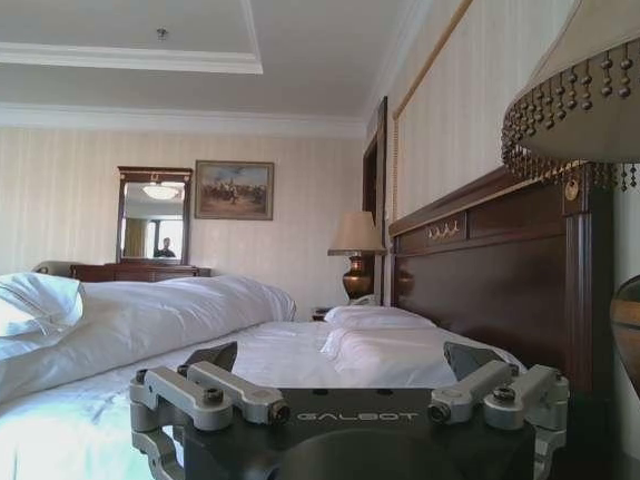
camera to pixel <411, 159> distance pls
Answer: 101.0 inches
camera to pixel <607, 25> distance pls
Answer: 13.7 inches
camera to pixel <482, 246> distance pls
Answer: 55.9 inches
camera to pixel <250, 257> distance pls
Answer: 173.2 inches
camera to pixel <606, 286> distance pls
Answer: 32.8 inches
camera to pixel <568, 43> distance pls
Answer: 14.9 inches
